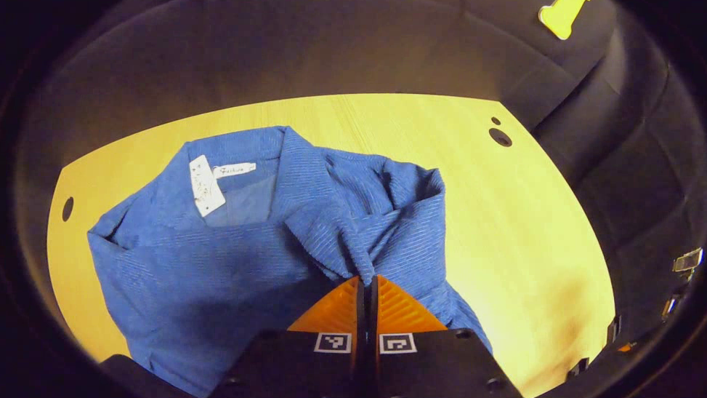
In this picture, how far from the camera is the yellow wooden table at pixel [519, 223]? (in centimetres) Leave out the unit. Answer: 28.8
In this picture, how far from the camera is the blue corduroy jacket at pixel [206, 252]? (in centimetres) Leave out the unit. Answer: 18.1
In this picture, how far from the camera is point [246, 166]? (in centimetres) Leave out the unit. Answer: 23.4
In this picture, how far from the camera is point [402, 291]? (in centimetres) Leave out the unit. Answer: 12.0
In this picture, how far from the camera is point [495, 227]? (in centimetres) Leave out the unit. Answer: 27.8
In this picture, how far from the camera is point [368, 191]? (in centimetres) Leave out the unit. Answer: 23.3
